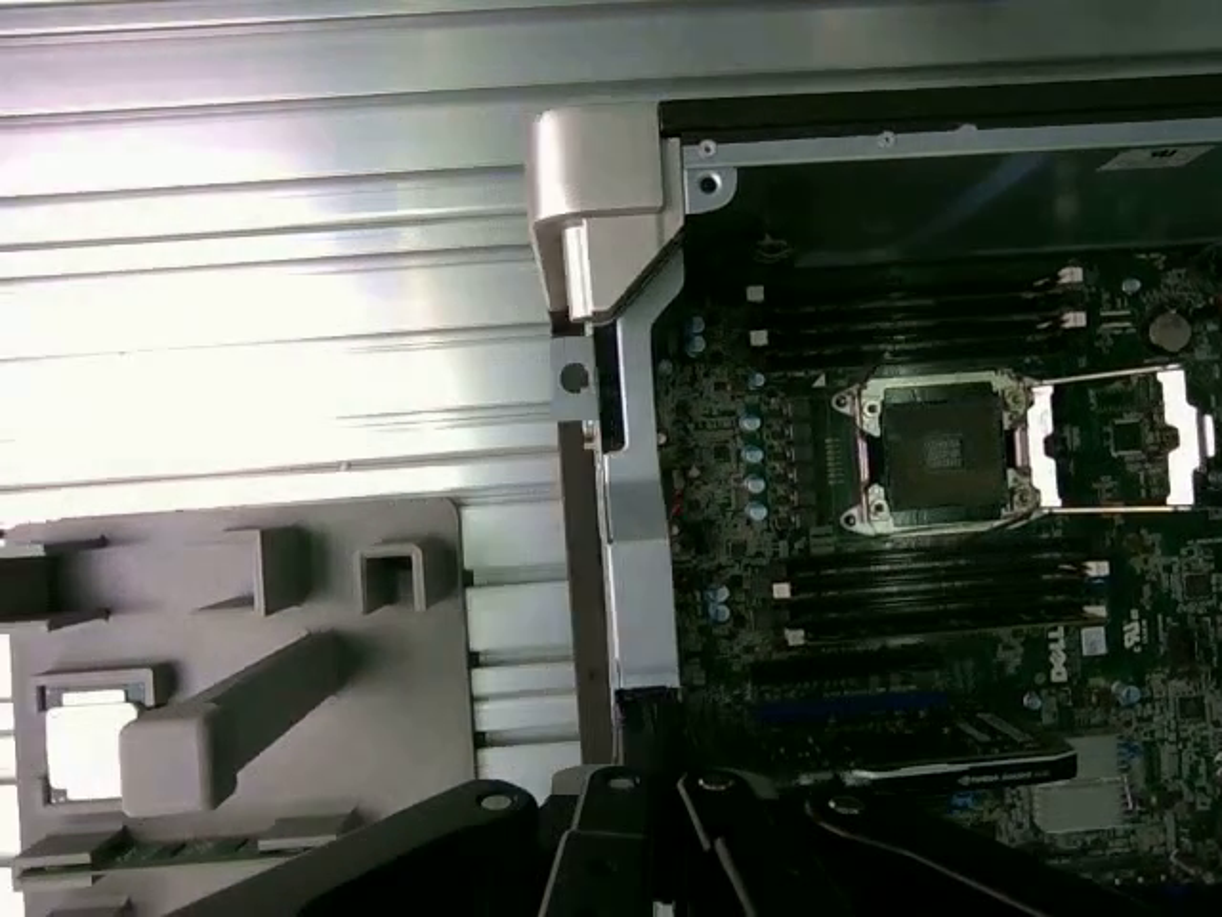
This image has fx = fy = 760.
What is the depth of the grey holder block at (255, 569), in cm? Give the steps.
True size ≈ 3.6 cm
Endpoints: (255, 530), (255, 614)
Apparent size = 614 - 530 = 84 px
Distance from the camera = focal length × true size / apparent size = 760 × 3.6 / 84 = 32.6 cm
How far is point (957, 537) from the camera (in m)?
0.357
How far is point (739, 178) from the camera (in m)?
0.214
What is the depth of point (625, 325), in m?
0.220
